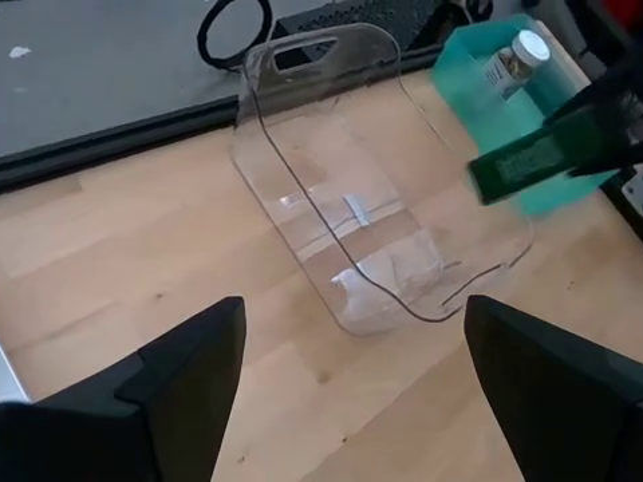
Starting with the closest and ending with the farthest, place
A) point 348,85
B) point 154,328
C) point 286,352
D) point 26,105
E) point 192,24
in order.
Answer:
1. point 154,328
2. point 286,352
3. point 348,85
4. point 26,105
5. point 192,24

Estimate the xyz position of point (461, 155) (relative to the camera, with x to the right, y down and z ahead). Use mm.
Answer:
(176, -107, 551)

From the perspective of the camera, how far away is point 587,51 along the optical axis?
2624 millimetres

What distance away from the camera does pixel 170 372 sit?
2.63 inches

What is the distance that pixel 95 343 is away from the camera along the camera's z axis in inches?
12.13

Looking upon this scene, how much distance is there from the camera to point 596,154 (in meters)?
0.244

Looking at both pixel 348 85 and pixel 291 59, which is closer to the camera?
pixel 291 59

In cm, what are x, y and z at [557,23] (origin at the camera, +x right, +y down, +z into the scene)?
(142.3, -131.1, 263.9)

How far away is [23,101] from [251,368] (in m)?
1.288

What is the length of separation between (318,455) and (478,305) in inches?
11.34

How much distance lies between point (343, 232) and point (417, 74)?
277 mm

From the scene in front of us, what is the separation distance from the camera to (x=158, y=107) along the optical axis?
1.381 metres

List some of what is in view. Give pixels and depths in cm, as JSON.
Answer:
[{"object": "white cap", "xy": [532, 47], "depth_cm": 50.7}]

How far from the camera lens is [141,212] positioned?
36.0 centimetres

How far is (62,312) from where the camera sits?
1.008 feet

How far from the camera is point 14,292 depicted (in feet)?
0.986

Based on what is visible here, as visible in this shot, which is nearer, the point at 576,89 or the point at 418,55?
the point at 418,55

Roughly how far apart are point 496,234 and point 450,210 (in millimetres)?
65
